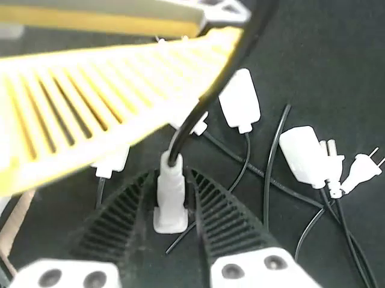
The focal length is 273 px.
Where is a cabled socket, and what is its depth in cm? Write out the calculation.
Position in the image: (170, 207)
Opposite edges: (156, 192), (184, 192)
Size in pixels = 184 − 156 = 28 px
Physical size ≈ 1.3 cm
Distance from the camera = focal length × physical size ÷ size in pixels = 273 × 1.3 ÷ 28 = 12.7 cm
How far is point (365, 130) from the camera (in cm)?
27.4
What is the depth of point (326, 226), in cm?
25.4
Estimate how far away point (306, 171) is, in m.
0.242
